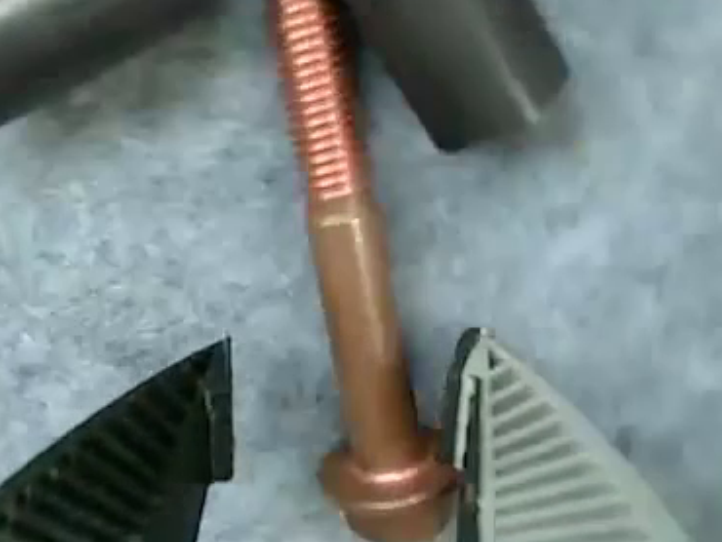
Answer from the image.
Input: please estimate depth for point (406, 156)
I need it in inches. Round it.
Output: 5 in.
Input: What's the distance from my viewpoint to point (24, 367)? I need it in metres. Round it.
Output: 0.13 m.
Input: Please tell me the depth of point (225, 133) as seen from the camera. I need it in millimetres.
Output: 118 mm.
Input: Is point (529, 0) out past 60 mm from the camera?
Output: Yes.
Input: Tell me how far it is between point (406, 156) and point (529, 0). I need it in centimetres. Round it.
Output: 3 cm.
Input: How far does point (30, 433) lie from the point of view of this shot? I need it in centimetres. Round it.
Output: 13 cm.
